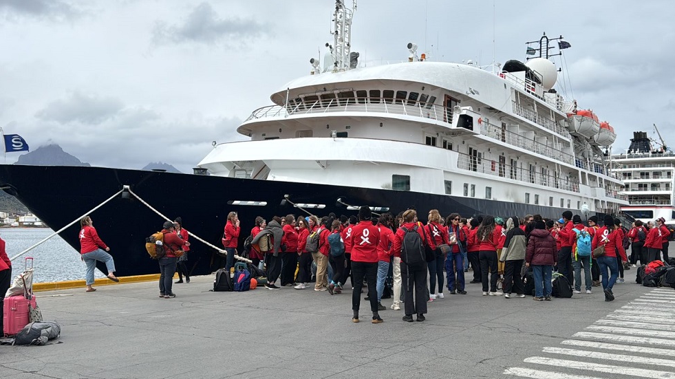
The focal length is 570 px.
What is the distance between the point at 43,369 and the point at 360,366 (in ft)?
10.3

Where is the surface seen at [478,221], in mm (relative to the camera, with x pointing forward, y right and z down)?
(12834, 3185, 730)

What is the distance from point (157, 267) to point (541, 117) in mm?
24693

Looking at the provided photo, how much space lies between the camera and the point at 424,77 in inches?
832

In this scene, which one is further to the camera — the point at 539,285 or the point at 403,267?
the point at 539,285

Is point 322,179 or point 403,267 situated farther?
point 322,179

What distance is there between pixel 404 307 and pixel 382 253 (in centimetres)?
89

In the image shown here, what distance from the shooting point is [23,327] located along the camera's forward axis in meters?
7.09

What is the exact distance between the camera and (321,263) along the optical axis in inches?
486

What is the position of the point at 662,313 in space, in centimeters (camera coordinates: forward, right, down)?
(884, 511, 195)

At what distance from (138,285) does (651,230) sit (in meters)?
14.2

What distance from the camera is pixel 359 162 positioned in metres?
18.5

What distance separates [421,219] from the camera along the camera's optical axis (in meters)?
19.3

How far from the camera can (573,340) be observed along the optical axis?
668 centimetres

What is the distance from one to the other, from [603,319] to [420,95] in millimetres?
14258

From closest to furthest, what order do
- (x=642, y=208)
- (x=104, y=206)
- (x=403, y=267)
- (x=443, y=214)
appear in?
(x=403, y=267), (x=104, y=206), (x=443, y=214), (x=642, y=208)

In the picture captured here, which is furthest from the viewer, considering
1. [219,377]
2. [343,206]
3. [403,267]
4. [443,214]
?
[443,214]

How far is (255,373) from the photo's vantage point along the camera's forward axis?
17.9 ft

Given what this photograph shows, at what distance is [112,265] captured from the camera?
39.9 ft

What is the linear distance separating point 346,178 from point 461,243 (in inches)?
256

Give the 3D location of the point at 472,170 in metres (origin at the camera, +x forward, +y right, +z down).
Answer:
(23.15, 5.49, -0.76)

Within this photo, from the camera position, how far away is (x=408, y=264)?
8380 millimetres

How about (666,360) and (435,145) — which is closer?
(666,360)
